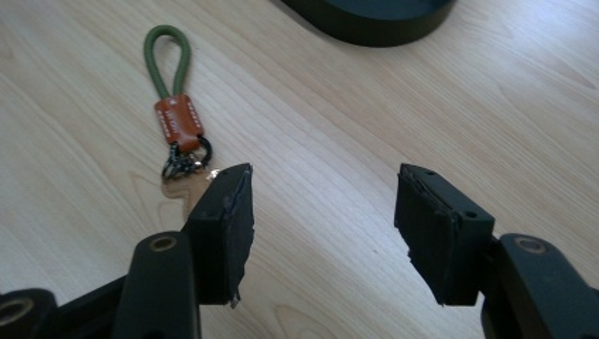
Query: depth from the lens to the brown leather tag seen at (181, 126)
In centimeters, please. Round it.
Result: around 21 centimeters
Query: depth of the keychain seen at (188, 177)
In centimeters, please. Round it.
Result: around 20 centimeters
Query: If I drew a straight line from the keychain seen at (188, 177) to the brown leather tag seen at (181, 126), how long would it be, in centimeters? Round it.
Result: around 4 centimeters
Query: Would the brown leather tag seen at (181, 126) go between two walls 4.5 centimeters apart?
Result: yes
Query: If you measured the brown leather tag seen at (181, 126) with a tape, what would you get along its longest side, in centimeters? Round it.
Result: around 4 centimeters
